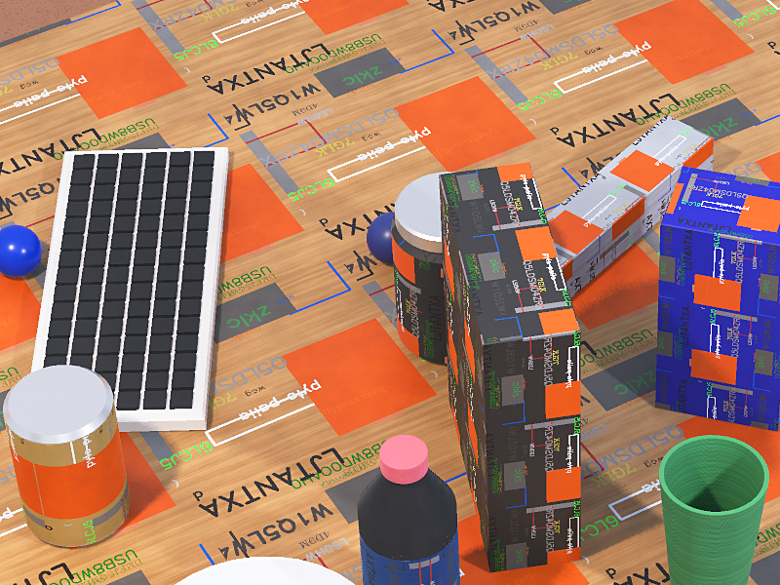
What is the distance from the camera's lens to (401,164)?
214.7 centimetres

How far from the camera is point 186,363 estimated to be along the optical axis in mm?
1970

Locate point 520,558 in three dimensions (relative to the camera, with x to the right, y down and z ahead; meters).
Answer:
(0.087, 0.178, 1.826)

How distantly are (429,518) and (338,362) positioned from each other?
305mm

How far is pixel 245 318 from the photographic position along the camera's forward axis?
202.7cm

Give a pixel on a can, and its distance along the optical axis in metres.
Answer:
(67, 454), 1.801 metres

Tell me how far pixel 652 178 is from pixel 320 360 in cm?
29.3

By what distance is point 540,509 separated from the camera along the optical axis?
1797 mm

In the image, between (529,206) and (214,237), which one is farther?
(214,237)

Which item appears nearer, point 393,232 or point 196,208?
point 393,232

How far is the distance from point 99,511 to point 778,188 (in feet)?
1.670

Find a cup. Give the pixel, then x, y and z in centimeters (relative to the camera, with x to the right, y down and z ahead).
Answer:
[721, 490], at (21.7, 13.0, 178.3)

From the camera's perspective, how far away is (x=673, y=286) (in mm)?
1853

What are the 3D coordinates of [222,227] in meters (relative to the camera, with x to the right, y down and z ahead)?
(-0.129, -0.050, 2.098)

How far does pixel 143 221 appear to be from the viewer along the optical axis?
2.086m

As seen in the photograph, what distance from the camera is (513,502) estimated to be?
5.866 ft

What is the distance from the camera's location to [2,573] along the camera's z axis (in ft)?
6.080

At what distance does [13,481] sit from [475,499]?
0.328m

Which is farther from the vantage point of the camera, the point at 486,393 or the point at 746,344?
the point at 746,344
